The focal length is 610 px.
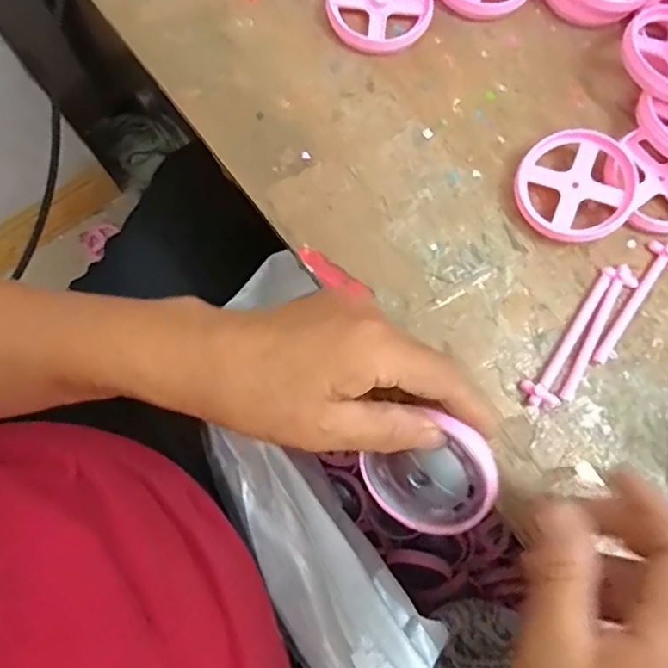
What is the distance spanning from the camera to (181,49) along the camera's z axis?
1.192 ft

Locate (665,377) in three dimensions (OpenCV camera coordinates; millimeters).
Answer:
(181, 23, 336)

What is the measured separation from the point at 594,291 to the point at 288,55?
22.8cm

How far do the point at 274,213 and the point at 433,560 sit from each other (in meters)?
0.409

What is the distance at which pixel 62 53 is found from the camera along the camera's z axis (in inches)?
36.86

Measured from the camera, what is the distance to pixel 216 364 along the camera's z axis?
23.1 cm

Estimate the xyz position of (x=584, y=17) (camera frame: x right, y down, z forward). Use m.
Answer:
(0.157, -0.199, 0.374)

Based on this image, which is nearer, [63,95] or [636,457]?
[636,457]

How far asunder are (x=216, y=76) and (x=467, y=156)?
15.8 cm

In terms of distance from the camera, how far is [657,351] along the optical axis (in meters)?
0.339

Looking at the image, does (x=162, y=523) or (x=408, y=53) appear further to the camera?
(x=408, y=53)

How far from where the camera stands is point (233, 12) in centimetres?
36.9

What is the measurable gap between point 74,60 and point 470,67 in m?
0.823

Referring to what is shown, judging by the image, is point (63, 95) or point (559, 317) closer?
point (559, 317)

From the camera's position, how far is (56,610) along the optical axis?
0.257 metres

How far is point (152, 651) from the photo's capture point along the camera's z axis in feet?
0.906

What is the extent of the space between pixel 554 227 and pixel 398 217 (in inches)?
3.43

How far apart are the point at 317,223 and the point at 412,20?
14.6 cm

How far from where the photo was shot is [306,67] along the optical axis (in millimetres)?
360

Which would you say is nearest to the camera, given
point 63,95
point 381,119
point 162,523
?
point 162,523

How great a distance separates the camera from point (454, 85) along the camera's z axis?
1.190 ft

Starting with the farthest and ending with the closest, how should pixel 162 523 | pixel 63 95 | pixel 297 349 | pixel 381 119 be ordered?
1. pixel 63 95
2. pixel 381 119
3. pixel 162 523
4. pixel 297 349

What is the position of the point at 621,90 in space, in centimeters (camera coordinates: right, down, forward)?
(17.7, -15.0, 36.9)
